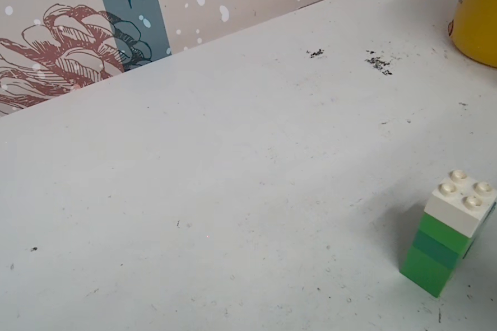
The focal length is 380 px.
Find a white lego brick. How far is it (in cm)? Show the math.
Location: (462, 199)
Opposite edges: (447, 225), (474, 179)
Size in pixels = √((474 - 447)² + (225 - 179)²) = 53 px
True size ≈ 3.7 cm
Depth = focal length × true size / size in pixels = 380 × 3.7 / 53 = 26.5 cm
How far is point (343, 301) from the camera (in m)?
0.31
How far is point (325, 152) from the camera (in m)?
0.44
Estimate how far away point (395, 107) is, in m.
0.48
